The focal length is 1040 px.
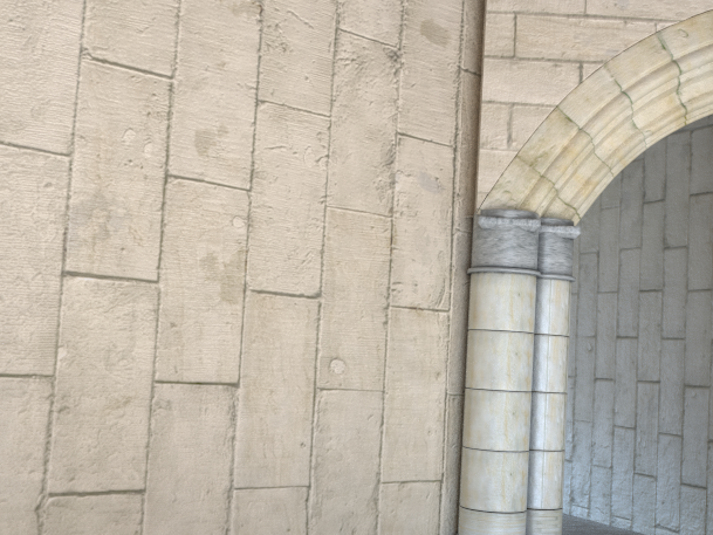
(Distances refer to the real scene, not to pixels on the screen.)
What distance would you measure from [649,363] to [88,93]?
5.42 meters

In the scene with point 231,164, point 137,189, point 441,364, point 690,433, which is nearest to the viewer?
point 137,189

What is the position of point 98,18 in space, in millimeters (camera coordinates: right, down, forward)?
(-813, -788, 3293)

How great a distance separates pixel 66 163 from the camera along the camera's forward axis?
321 cm

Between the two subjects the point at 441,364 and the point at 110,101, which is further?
the point at 441,364

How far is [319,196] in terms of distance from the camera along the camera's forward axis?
381 cm

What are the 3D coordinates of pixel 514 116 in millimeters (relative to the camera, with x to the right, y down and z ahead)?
(637, -608, 4162)

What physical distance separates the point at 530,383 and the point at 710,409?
3.43m

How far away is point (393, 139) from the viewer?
13.3 feet

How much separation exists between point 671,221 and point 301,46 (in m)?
4.52

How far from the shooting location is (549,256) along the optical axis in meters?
4.20

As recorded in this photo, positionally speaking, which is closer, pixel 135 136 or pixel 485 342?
pixel 135 136

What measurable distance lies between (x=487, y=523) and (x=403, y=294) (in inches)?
36.9

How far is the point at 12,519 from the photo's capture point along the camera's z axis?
3.07 m

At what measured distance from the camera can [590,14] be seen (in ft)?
13.7

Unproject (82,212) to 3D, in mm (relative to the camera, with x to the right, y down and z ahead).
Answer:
(-850, -171, 3238)

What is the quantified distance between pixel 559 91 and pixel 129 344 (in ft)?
6.55

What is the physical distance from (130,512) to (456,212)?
5.83 ft

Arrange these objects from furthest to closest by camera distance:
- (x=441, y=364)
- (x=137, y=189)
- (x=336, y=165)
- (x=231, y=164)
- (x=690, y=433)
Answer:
(x=690, y=433), (x=441, y=364), (x=336, y=165), (x=231, y=164), (x=137, y=189)

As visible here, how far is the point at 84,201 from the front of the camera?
3.24 m

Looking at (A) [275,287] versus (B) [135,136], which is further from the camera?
(A) [275,287]

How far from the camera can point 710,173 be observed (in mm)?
7210

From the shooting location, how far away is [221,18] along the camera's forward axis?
3577 mm
